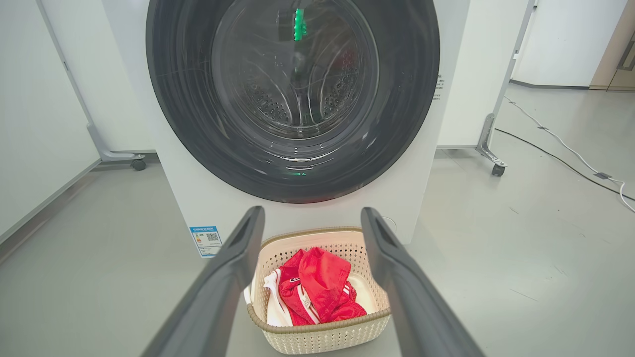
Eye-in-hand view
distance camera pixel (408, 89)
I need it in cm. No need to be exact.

41 cm.

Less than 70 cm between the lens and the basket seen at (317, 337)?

Yes.

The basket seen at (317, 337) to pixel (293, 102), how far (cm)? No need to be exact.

43 cm.

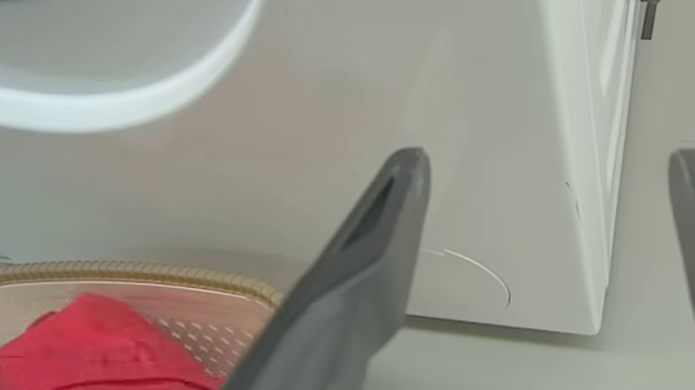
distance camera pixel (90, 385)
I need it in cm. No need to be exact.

37 cm.

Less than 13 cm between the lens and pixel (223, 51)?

No.

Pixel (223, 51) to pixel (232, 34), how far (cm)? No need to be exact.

1 cm.

